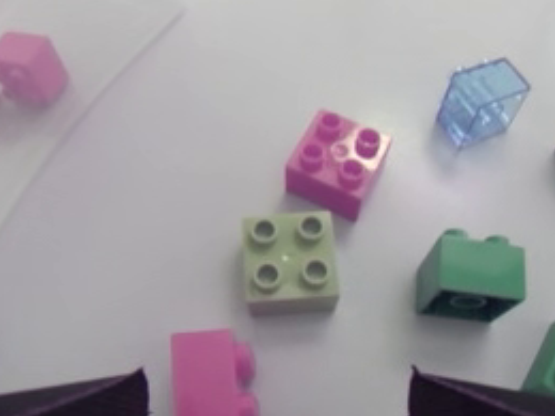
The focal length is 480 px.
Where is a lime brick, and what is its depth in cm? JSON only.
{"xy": [289, 240], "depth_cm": 16.7}
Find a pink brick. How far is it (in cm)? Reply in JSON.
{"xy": [214, 359], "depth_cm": 14.1}
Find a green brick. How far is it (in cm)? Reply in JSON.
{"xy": [470, 276], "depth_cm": 14.7}
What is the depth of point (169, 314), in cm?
17.8
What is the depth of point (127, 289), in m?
0.18
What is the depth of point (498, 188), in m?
0.19
